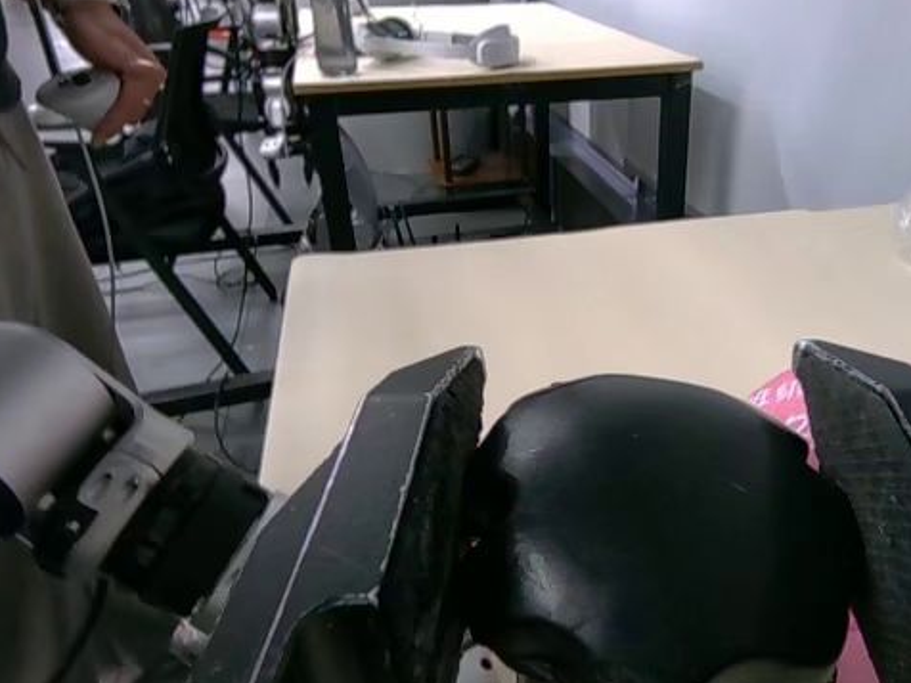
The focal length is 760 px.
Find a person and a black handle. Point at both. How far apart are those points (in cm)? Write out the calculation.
Person: pixel (22, 196), depth ≈ 75.5 cm
Black handle: pixel (653, 548), depth ≈ 7.0 cm
Gap in the image plane ≈ 57.6 cm
Depth gap = 75.5 - 7.0 = 68.5 cm
Total distance = sqrt(gap in the image plane^2 + depth gap^2) = sqrt(57.6^2 + 68.5^2) = 89.5 cm
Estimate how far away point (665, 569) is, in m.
0.069
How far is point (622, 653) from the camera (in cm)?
6.4
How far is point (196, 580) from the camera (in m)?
0.299
